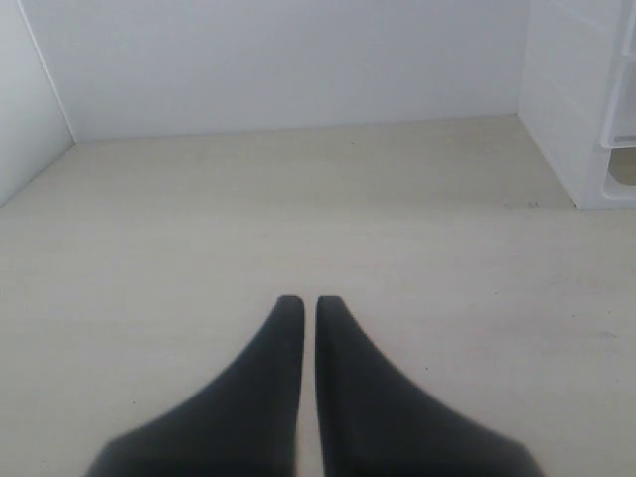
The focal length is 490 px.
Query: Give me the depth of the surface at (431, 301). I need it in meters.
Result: 0.245 meters
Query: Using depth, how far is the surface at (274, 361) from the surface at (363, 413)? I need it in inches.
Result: 0.9 inches
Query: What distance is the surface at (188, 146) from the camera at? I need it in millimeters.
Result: 457 millimeters
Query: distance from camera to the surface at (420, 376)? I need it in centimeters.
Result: 20.9 centimeters
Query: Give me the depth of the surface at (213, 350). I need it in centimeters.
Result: 23.5 centimeters
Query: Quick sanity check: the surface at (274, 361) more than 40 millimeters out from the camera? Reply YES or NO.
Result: YES
